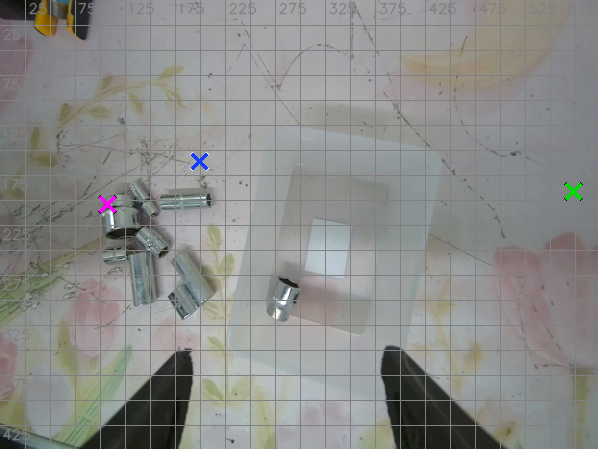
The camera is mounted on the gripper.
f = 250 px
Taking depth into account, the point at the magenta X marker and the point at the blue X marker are 92 millimeters apart.
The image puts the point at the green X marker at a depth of 216 millimeters.
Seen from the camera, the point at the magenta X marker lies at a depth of 223 millimeters.
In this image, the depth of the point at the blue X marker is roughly 244 millimeters.
